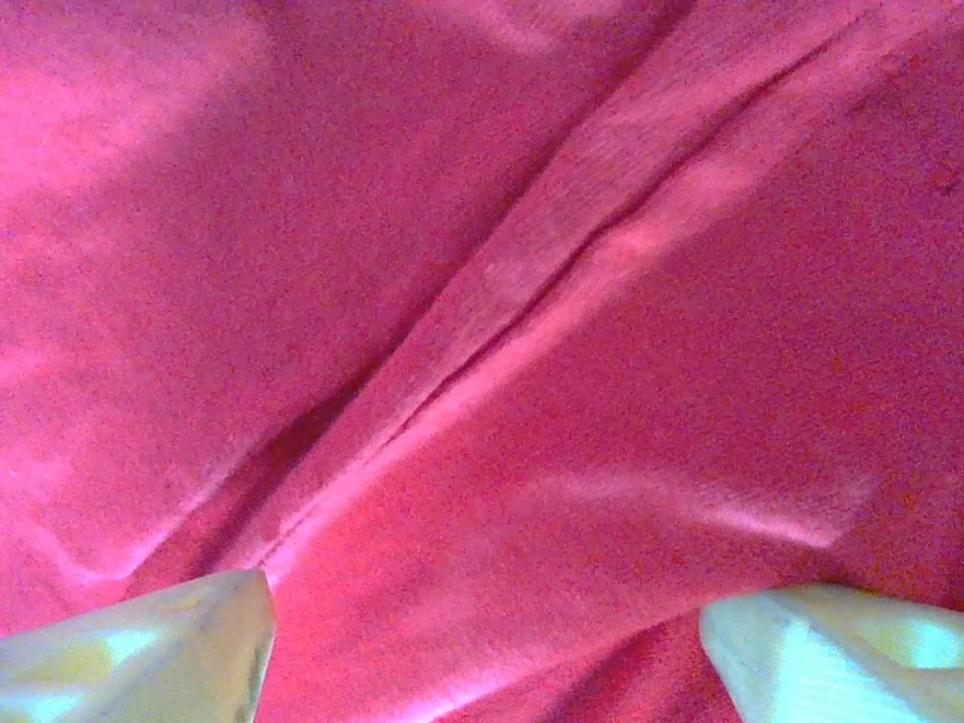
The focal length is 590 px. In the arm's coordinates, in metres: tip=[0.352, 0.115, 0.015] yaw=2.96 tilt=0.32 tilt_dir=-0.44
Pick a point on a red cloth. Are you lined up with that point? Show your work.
Red cloth: at (523, 324)
Going straight down, the gripper lands at: (497, 592)
Error right in the image ≈ 0.005 m
Error up in the image ≈ 0.046 m
Image right, in the arm's axes = (cos(yaw), sin(yaw)) = (cos(2.96), sin(2.96)) = (-0.984, 0.181)
Image up, in the arm's axes = (-sin(yaw), cos(yaw)) = (-0.181, -0.984)
Move = error right · image right + error up · image up = 0.005 · (-0.984, 0.181) + 0.046 · (-0.181, -0.984) = (-0.013, -0.044) m
Goal = tip + move = (0.352, 0.115) + (-0.013, -0.044) = (0.339, 0.071) m
Length of the move = √((-0.013)² + (-0.044)²) = 0.046 m
Lined up (within 0.02 m)? 0.046 ≥ 0.02, so no
